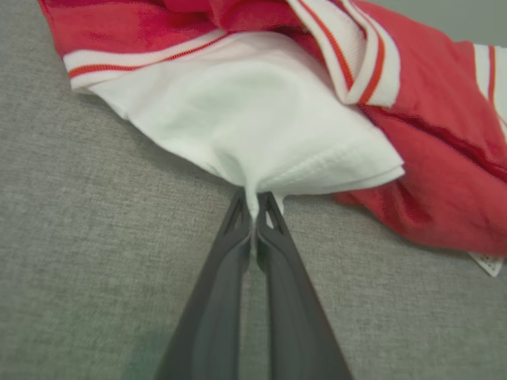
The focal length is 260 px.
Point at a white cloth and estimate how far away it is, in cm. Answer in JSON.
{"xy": [256, 132], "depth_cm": 9.1}
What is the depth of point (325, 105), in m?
0.090
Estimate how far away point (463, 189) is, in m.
0.091
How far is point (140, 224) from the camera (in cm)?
9.4
